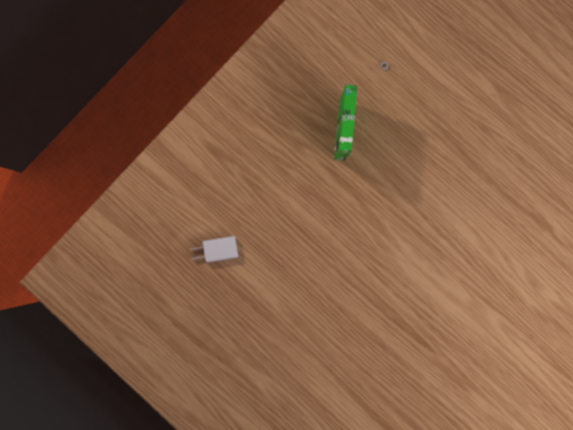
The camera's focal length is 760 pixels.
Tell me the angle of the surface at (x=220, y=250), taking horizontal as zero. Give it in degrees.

0

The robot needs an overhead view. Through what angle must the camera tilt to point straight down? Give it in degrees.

2

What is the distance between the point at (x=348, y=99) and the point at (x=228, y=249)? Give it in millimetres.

252

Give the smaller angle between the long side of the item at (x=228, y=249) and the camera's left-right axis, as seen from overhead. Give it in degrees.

9

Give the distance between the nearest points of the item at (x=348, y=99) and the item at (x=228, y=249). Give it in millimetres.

168

